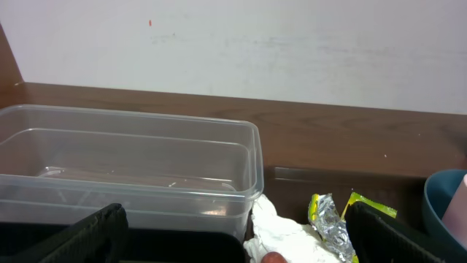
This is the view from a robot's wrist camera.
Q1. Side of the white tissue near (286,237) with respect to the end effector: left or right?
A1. right

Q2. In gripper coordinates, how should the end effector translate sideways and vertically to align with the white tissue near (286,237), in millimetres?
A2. 56 millimetres to the right / 144 millimetres down

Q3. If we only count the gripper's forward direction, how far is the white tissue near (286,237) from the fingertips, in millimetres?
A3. roughly 110 millimetres

